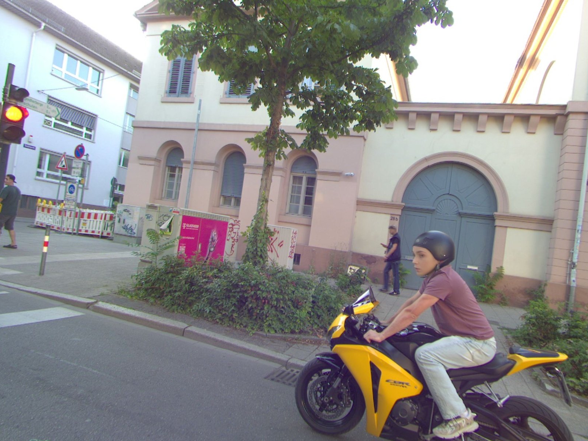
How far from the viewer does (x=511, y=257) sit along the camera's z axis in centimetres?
987

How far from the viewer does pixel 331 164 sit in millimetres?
11598

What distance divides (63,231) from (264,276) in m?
14.3

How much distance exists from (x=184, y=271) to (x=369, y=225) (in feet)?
22.3

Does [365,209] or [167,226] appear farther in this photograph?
[365,209]

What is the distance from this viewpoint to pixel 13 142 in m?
7.82

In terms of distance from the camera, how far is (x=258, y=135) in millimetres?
6450

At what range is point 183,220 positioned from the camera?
7.08 m

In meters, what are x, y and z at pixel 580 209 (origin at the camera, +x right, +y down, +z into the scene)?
(7.40, -0.27, 8.92)

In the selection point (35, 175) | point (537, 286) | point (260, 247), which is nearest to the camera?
point (260, 247)

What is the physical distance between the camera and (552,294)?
9000 millimetres

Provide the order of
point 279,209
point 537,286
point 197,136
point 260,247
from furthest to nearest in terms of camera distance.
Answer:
point 197,136 → point 279,209 → point 537,286 → point 260,247

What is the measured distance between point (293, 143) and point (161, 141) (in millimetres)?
9563

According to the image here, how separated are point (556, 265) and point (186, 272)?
30.3ft

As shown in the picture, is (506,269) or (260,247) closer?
(260,247)

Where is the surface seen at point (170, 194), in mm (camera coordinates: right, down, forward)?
(-4858, -963, 14727)

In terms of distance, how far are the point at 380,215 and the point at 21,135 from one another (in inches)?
360

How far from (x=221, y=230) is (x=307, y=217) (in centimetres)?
455

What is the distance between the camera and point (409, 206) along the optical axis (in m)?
11.2

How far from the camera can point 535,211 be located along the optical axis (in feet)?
31.9

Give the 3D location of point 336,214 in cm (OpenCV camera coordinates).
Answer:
(137, -20, 1145)

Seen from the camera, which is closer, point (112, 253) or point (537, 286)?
point (537, 286)

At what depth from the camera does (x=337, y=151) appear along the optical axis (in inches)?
456
